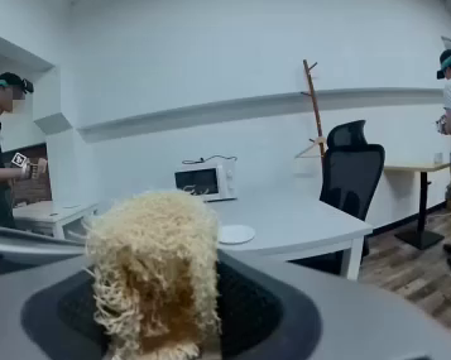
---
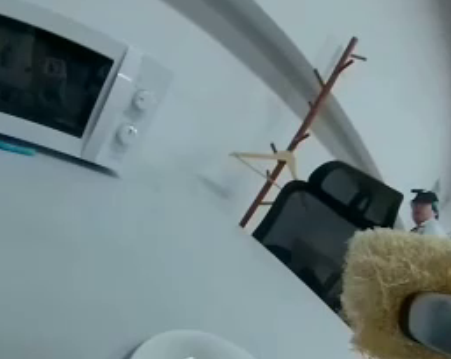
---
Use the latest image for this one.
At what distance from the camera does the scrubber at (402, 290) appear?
0.4ft
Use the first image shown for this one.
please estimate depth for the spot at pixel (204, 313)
0.3ft
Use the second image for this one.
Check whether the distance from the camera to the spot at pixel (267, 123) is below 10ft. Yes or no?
yes
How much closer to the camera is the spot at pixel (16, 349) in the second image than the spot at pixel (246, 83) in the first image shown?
4.7ft
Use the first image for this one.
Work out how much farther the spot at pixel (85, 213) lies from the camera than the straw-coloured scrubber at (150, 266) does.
3.7ft
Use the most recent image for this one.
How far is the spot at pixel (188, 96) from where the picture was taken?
3.7ft
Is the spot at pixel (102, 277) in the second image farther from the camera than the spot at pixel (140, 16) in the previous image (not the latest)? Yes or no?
no
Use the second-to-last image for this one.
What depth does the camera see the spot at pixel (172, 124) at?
5.3ft
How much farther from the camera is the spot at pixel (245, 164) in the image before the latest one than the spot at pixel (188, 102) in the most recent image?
1.9ft
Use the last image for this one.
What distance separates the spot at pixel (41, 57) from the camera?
1.4ft
